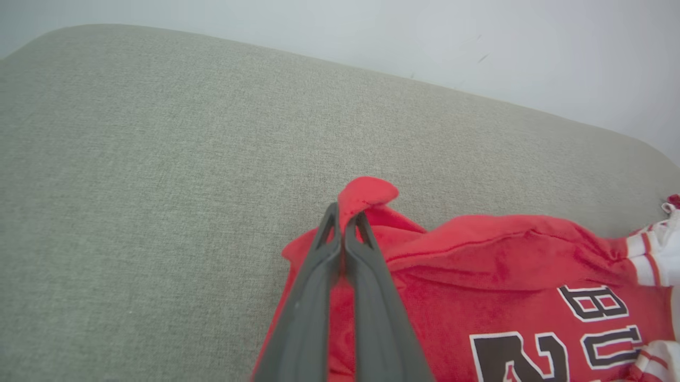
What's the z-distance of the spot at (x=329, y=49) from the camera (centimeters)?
Roughly 47.0 cm
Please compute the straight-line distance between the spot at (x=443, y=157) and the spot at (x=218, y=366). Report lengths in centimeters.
Roughly 23.2 cm
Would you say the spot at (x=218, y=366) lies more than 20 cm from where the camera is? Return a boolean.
False
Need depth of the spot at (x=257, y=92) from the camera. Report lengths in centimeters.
Roughly 24.8 cm
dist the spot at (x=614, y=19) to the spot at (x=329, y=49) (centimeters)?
Roughly 51.5 cm
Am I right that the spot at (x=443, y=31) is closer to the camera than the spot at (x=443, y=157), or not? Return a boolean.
False
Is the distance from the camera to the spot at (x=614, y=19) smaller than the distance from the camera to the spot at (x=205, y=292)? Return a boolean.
False
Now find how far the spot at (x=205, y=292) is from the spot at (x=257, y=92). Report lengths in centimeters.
Roughly 18.2 cm
